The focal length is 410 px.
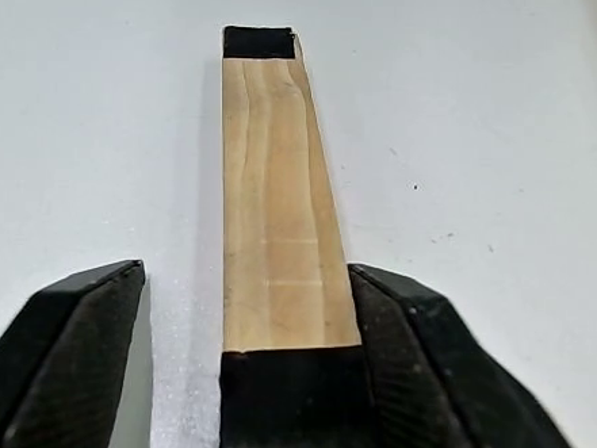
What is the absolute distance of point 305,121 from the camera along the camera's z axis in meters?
0.120

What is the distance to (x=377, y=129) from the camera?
13.9 cm

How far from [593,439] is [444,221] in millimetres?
61

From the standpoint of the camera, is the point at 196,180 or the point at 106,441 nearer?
the point at 106,441

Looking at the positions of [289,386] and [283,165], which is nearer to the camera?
[289,386]

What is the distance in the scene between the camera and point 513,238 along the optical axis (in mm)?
123

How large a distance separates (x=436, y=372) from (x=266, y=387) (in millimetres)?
31

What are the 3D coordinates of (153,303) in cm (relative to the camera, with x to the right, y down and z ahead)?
(-3.7, 2.0, 10.0)

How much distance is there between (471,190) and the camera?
13.0 cm

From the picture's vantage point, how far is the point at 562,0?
188mm

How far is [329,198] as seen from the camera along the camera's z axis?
0.107 meters

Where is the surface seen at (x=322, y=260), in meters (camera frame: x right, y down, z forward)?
(0.005, 0.008, 0.093)

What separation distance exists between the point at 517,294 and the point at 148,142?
115mm

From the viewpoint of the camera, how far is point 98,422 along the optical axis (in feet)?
0.226

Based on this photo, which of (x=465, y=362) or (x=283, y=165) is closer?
(x=465, y=362)

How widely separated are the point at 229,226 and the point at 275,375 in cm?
3.7

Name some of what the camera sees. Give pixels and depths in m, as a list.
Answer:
- short crossbar (275, 234): 0.096 m

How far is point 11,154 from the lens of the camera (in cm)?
11.8
